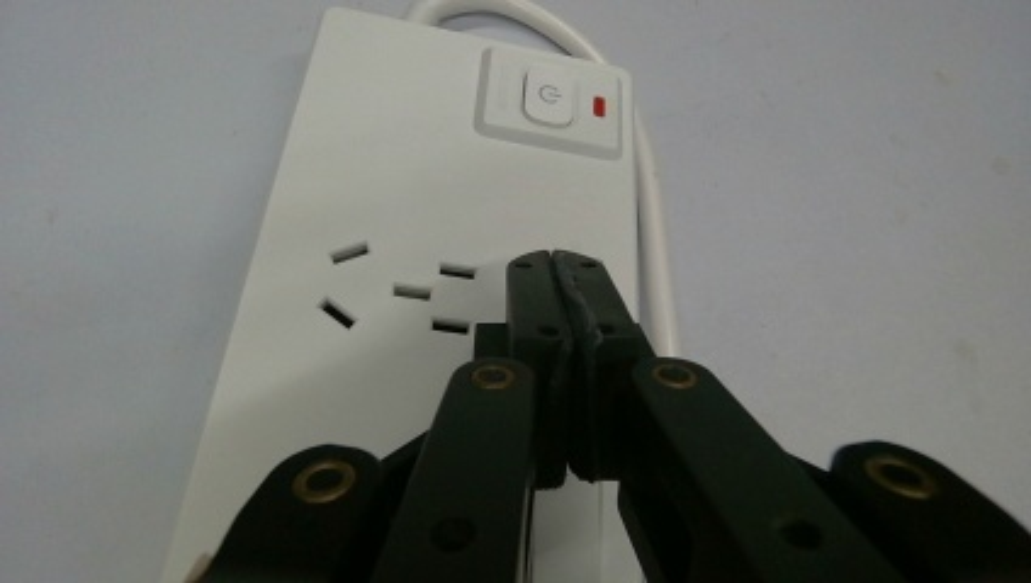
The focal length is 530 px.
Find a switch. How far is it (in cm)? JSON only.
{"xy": [548, 98], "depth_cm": 13.4}
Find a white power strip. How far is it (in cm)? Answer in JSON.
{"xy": [455, 166], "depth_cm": 12.5}
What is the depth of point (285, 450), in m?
0.097
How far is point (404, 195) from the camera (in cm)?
12.0
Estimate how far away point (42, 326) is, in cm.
11.8
